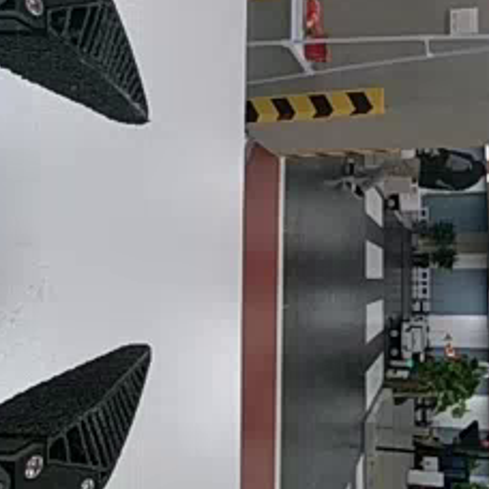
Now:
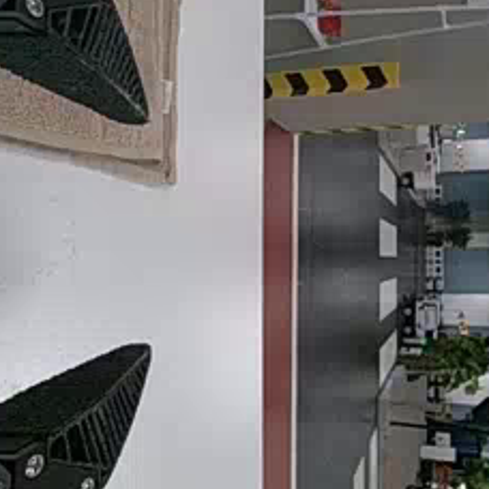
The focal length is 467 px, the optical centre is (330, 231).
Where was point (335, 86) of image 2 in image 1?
[321, 111]
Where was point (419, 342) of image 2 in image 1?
[405, 364]
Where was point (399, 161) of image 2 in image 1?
[385, 184]
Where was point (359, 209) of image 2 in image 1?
[345, 231]
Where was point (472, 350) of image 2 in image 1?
[459, 372]
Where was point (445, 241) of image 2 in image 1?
[431, 262]
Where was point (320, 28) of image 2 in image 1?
[306, 55]
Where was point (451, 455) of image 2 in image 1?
[439, 480]
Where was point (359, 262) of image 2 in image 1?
[344, 284]
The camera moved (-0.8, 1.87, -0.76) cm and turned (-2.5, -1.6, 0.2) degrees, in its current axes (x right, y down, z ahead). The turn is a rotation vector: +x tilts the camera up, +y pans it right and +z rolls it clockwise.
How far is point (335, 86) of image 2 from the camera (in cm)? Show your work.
In image 1: (321, 111)
Lens distortion: small
With the camera's turn undone = (321, 111) rotated by (2.5, 1.6, -0.2) degrees = (334, 89)
Parallax in y = 89 - 86 = 3 px, too small to triangulate
Depth by eye ≈ 223.3 cm
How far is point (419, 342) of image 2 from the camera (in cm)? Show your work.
In image 1: (405, 364)
Lens distortion: small
With the camera's turn undone = (405, 364) rotated by (2.5, 1.6, -0.2) degrees = (418, 343)
Parallax in x = 418 - 419 = -1 px, too small to triangulate
Depth by eye ≈ 919.5 cm
